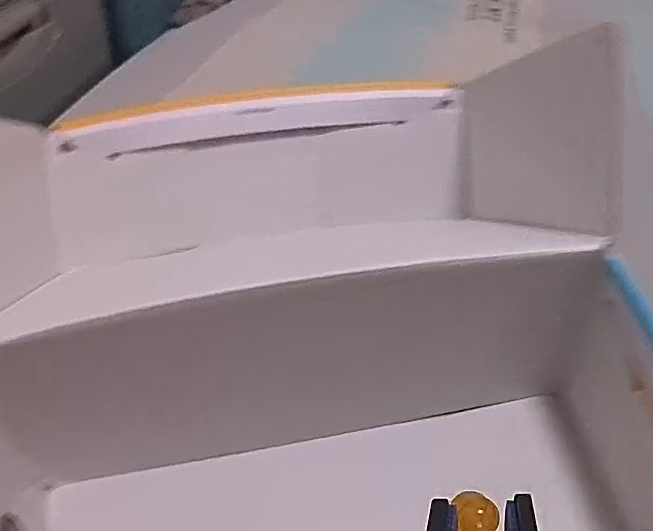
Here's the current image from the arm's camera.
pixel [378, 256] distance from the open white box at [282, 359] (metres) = 0.07
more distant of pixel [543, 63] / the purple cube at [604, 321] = Purple cube not found
